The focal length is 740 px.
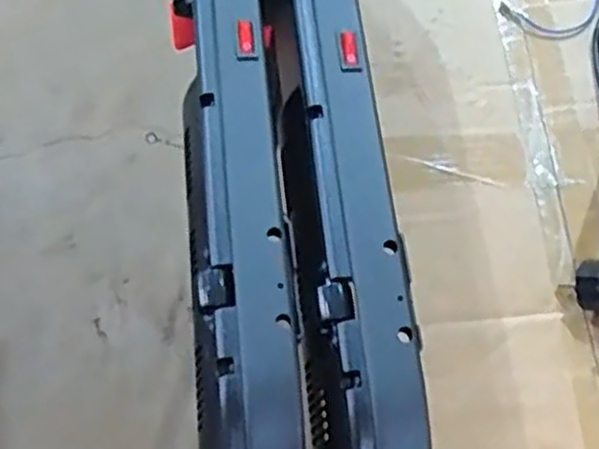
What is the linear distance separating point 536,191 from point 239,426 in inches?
11.66

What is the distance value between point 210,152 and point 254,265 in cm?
7.7

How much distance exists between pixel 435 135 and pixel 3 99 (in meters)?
1.45

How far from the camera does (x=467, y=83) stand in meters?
0.59

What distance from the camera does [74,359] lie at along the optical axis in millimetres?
1482

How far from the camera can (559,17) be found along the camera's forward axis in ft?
2.00

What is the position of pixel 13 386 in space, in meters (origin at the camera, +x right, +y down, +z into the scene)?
(-0.523, 0.300, 1.481)

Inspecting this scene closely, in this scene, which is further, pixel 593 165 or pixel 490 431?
pixel 593 165

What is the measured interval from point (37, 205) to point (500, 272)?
4.157 feet

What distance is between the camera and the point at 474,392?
504 mm

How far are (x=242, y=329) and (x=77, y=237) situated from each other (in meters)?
1.24

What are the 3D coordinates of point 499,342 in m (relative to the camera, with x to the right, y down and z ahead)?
(0.143, 0.085, 0.516)

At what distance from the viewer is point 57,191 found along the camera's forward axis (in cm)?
161.5

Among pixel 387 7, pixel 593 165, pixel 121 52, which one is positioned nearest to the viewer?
pixel 593 165

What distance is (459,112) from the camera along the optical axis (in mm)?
583

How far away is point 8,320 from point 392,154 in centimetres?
118.1

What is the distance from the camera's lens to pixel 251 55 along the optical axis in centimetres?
46.1

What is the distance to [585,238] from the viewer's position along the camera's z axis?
54.1 centimetres

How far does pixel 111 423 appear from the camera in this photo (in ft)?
4.77

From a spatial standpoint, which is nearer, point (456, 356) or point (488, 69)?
point (456, 356)

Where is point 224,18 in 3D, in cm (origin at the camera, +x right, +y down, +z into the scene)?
(-4.6, -12.8, 46.9)

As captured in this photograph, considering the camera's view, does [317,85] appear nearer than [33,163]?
Yes

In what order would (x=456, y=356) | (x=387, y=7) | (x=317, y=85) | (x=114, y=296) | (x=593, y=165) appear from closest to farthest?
(x=317, y=85)
(x=456, y=356)
(x=593, y=165)
(x=387, y=7)
(x=114, y=296)
